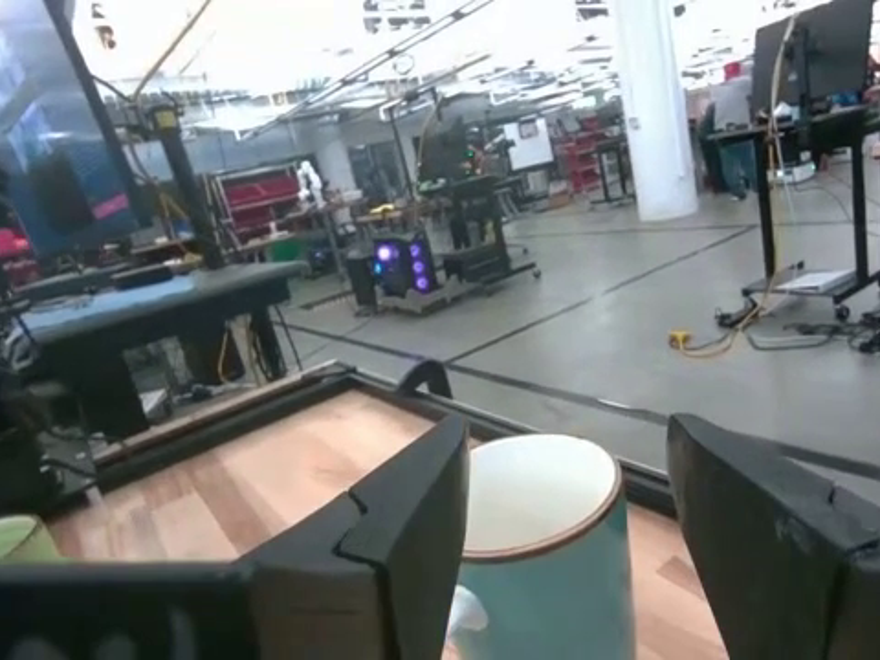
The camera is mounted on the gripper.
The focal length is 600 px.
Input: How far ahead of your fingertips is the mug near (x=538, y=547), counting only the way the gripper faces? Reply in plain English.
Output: Along the gripper's pointing direction, the mug near (x=538, y=547) lies ahead of the fingertips by 8.0 centimeters.
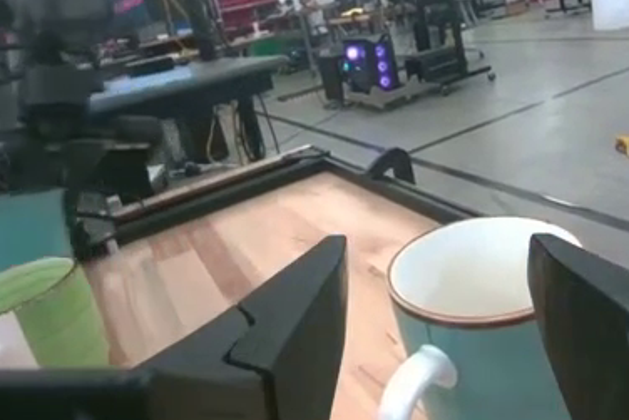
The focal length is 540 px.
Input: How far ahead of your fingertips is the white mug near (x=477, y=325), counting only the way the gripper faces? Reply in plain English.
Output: Along the gripper's pointing direction, the white mug near (x=477, y=325) lies ahead of the fingertips by 8.2 centimeters.
